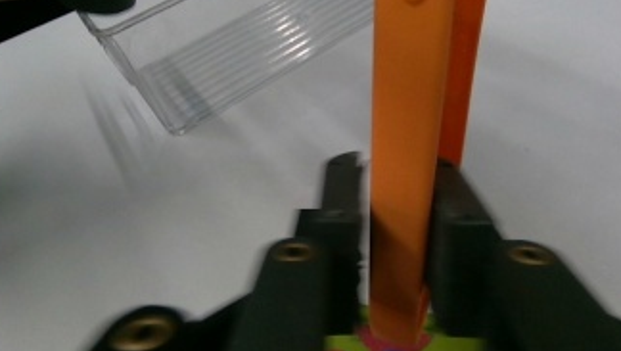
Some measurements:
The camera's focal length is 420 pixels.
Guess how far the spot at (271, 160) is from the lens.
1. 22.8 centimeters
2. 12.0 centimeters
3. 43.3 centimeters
1.
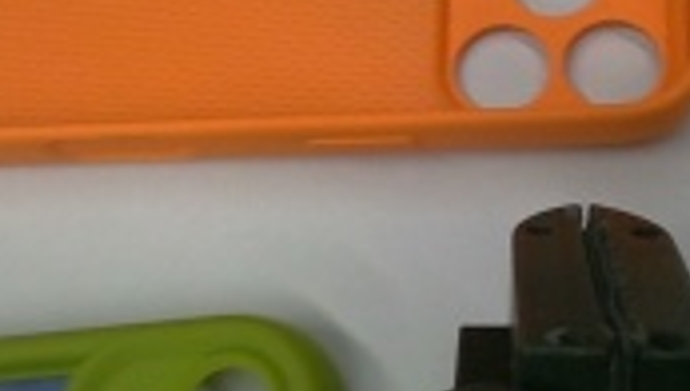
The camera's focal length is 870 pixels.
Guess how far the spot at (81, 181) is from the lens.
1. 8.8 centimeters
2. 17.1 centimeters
2.
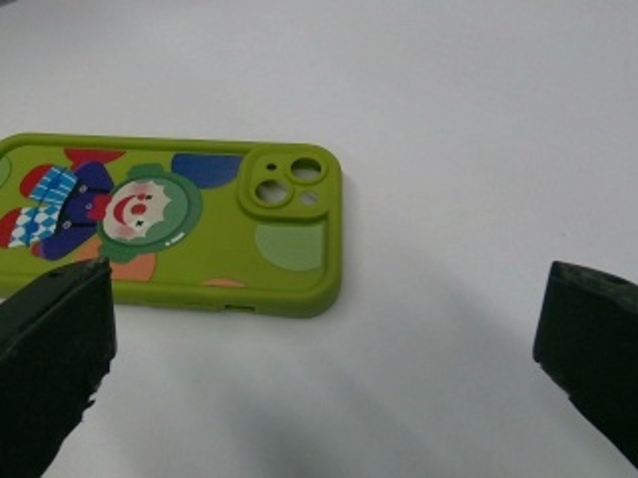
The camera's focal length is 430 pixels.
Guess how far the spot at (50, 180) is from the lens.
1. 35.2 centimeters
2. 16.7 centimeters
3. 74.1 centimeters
2.
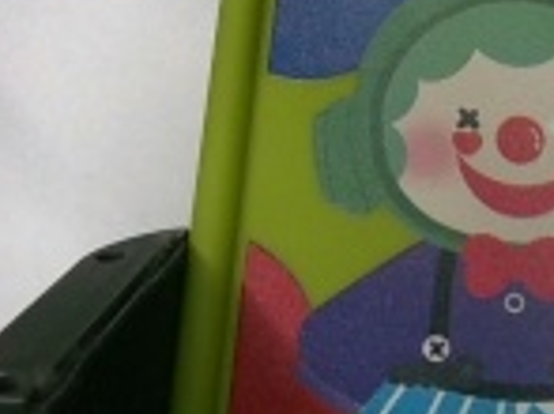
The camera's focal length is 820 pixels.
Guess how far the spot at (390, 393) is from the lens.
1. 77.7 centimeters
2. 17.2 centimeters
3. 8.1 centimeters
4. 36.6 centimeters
3.
